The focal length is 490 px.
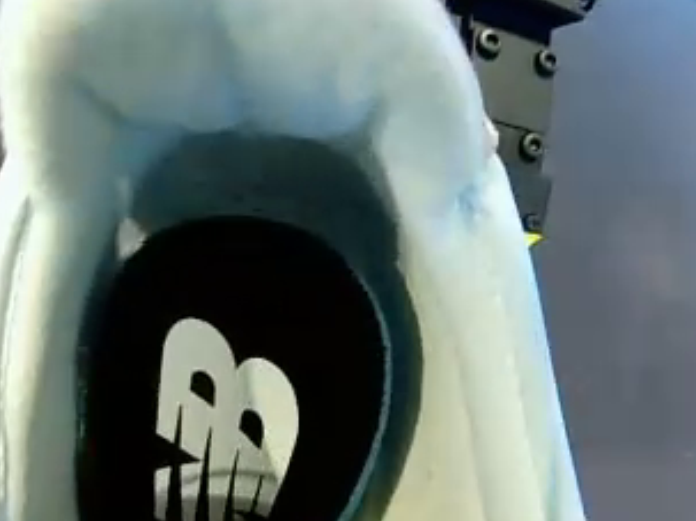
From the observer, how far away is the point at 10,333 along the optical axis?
0.053 meters

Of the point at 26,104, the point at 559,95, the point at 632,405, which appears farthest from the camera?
the point at 559,95

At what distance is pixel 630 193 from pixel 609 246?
0.105ft

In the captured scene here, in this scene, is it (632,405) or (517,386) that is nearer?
(517,386)

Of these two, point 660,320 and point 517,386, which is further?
point 660,320

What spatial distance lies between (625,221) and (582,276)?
3.8 centimetres

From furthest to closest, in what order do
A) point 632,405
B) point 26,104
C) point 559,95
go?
1. point 559,95
2. point 632,405
3. point 26,104

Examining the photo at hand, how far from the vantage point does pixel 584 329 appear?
15.5cm

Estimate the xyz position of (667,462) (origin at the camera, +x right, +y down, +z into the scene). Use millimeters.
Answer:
(127, 66, 146)

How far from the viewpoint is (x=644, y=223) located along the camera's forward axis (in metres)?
0.176

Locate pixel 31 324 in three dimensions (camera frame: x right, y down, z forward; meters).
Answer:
(-0.042, 0.007, 0.055)

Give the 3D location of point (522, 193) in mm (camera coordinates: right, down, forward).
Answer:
(38, -16, 100)

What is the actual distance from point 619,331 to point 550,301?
0.106 ft

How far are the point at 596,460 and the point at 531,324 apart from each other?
4.68 inches

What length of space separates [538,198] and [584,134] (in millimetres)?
111

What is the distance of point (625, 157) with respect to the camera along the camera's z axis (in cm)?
18.6

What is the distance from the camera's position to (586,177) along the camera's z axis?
17.7 cm

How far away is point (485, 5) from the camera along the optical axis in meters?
0.095

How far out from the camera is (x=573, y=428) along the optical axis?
14.4cm

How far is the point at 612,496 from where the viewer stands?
0.455ft

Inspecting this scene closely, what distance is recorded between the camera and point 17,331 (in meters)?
0.054

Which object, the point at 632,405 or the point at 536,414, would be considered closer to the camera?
the point at 536,414
